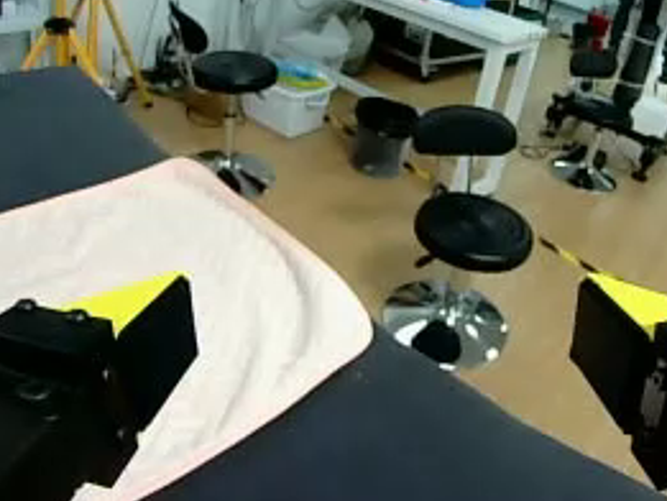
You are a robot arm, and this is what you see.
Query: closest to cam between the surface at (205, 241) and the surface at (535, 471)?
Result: surface at (535, 471)
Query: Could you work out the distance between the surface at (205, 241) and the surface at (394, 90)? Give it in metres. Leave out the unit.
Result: 2.42
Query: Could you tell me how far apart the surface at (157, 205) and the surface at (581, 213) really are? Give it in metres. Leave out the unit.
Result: 1.95
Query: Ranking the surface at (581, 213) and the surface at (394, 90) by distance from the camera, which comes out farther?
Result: surface at (394, 90)
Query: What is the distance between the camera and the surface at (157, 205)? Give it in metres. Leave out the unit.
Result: 0.58
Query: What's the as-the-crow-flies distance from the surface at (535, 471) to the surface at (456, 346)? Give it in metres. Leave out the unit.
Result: 1.07
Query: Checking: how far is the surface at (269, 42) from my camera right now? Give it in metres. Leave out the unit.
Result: 2.54
